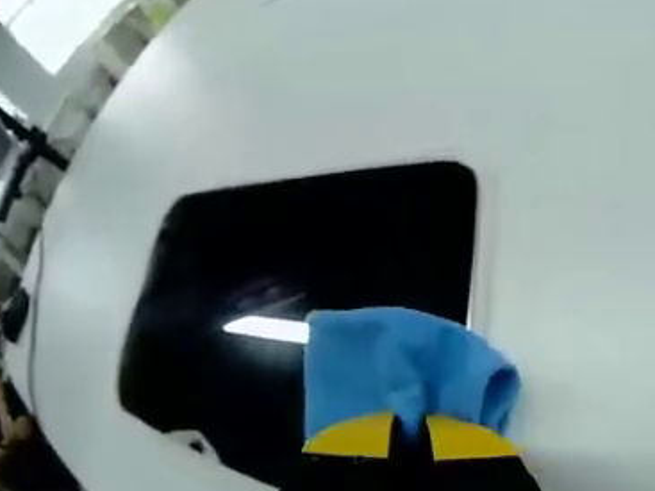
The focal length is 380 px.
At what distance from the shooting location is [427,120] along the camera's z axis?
0.193 meters

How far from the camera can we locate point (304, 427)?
14.7 centimetres

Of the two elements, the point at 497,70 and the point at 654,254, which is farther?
the point at 497,70

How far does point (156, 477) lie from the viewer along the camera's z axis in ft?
0.604

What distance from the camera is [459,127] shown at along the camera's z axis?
18.0cm

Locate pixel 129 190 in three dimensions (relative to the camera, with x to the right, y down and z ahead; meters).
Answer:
(-0.214, -0.058, 0.362)

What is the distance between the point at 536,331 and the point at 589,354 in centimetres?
2.3

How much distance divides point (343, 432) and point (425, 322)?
0.047m

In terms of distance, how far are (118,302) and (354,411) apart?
0.243 m

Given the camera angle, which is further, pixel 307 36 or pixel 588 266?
pixel 307 36

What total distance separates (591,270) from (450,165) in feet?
0.263

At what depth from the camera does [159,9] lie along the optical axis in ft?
9.883

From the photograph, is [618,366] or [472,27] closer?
[618,366]

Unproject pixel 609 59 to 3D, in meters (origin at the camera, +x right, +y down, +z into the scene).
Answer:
(0.154, -0.108, 0.150)

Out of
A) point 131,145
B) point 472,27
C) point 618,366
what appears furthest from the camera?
point 131,145

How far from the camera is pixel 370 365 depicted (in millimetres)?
121

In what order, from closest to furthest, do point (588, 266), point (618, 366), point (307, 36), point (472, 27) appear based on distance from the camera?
point (618, 366)
point (588, 266)
point (472, 27)
point (307, 36)

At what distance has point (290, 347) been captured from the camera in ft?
0.551

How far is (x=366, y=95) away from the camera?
0.750ft

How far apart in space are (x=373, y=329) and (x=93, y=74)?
5.275 metres

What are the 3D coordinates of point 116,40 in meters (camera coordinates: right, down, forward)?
(-2.679, -2.424, 3.572)

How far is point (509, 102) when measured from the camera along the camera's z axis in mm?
172
